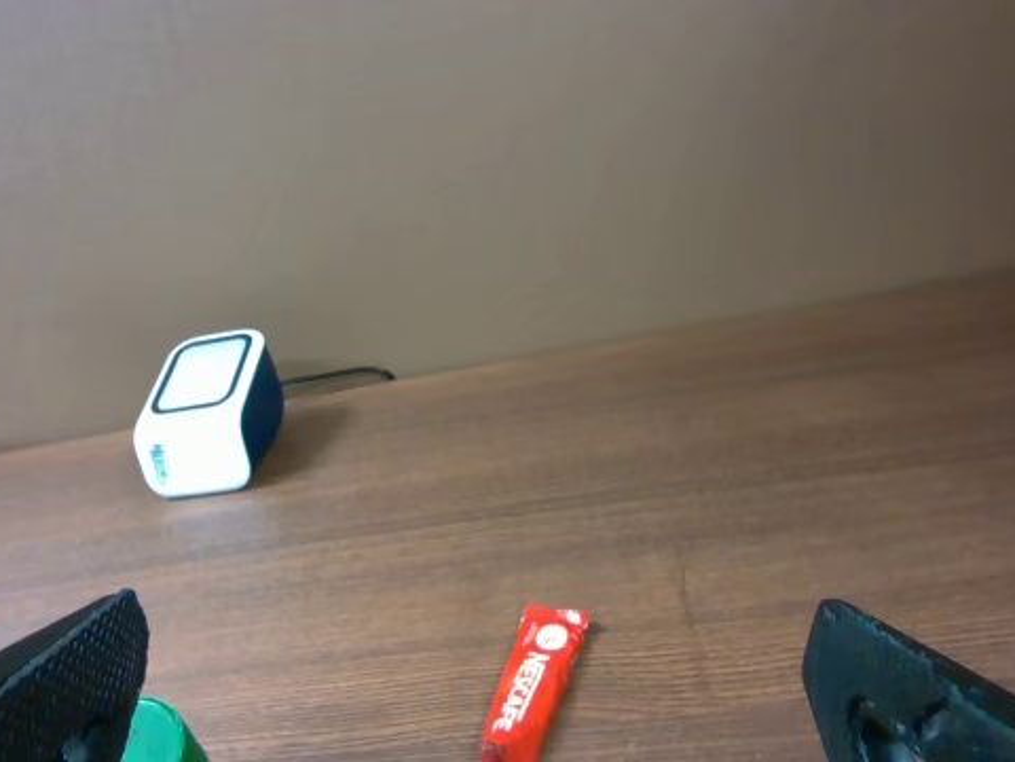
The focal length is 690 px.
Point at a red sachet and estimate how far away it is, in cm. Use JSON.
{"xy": [550, 638], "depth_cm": 32.1}
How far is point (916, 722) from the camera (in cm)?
7.1
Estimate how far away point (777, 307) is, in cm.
61.4
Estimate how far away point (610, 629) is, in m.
0.329
